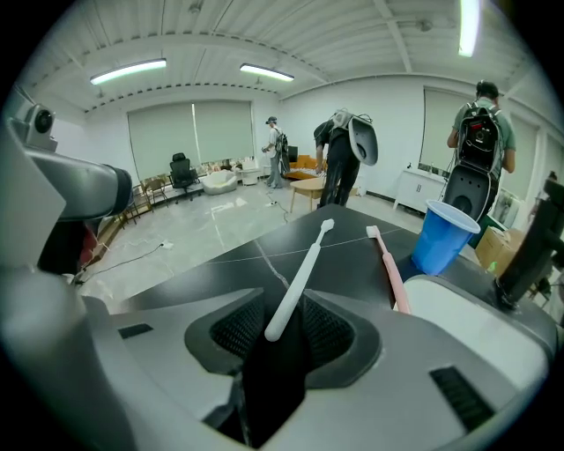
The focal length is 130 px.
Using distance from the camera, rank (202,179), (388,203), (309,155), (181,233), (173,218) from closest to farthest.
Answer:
(181,233) < (173,218) < (388,203) < (202,179) < (309,155)

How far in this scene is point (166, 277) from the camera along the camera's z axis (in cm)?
96.8

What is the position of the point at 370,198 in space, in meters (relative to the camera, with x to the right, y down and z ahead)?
(1.917, -0.563, 2.573)

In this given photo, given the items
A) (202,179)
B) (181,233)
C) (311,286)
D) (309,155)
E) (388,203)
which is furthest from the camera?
(309,155)

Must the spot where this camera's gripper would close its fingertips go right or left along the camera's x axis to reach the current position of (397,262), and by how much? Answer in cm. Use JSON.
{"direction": "right", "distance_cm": 15.5}

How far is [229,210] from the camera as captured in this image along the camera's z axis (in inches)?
87.66

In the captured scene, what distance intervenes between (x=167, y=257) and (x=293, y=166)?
3.864m

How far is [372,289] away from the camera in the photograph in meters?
0.113

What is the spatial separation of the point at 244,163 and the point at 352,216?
4.077 metres

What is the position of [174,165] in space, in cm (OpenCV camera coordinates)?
(-263.4, -145.6, 258.8)

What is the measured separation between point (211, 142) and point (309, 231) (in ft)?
14.123

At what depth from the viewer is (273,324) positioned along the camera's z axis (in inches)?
3.88

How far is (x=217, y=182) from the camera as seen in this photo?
10.691ft

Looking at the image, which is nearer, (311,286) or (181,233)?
(311,286)

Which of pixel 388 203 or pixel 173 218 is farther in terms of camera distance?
pixel 388 203

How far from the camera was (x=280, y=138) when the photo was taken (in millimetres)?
2542

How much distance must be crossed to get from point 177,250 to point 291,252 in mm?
1695

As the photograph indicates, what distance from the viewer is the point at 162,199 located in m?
2.676

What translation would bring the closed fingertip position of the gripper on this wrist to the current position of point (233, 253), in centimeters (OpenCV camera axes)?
(-5.8, -1.5, 6.1)

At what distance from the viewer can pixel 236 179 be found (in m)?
3.446

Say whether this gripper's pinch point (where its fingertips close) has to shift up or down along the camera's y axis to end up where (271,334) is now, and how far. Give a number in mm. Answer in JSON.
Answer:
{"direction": "down", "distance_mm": 39}

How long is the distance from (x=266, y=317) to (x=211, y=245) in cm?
151.5

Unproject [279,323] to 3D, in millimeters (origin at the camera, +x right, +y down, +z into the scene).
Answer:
(-2, 86, 100)

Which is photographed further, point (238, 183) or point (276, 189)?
point (238, 183)

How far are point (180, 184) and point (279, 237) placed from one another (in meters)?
3.713

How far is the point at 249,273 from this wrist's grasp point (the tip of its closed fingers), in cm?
4.3

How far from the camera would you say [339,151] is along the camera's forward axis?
3.742 ft
